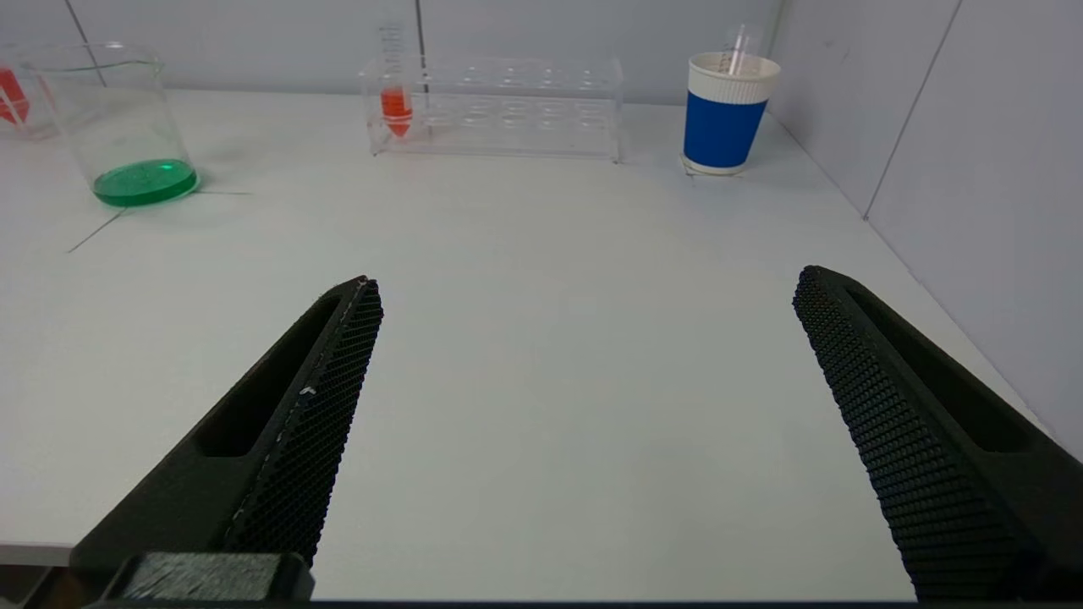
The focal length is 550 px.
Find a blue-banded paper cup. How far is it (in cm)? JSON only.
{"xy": [728, 96], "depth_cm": 45.5}
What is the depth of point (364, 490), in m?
0.242
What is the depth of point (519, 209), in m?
0.445
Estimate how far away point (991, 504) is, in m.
0.068
